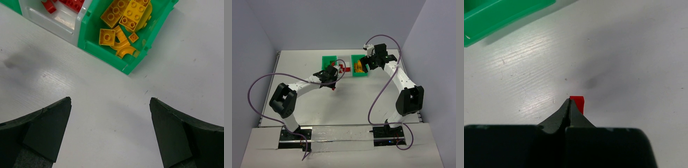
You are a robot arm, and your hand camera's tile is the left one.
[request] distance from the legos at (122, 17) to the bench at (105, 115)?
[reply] 21.8 cm
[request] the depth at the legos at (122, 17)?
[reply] 25.2 cm
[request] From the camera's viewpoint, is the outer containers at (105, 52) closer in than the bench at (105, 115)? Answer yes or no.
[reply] Yes
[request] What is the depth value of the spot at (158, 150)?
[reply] 34.9 cm
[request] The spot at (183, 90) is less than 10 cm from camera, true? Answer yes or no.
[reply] No
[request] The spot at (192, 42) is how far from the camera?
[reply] 31.2 cm
